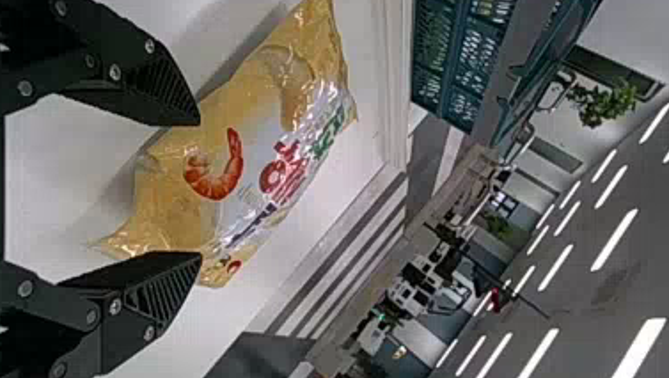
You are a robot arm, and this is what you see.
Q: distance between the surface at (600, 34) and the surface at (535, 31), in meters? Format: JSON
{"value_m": 11.68}
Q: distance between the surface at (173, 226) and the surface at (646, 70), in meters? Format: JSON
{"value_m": 12.25}
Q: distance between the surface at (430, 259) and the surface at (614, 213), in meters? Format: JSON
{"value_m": 3.76}
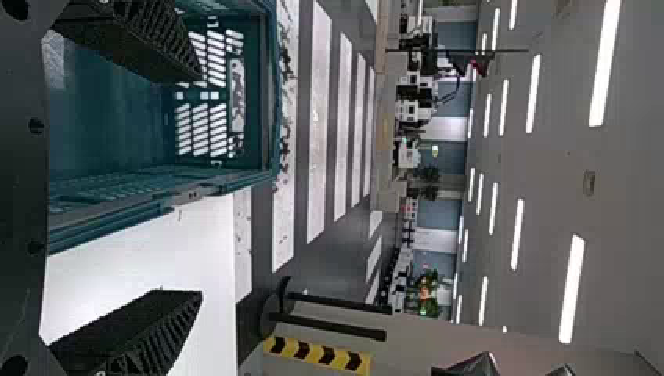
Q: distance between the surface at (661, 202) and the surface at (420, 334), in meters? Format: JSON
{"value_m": 1.98}
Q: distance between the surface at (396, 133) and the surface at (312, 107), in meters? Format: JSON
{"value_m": 6.68}
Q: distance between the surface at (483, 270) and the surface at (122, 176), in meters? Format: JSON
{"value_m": 9.32}
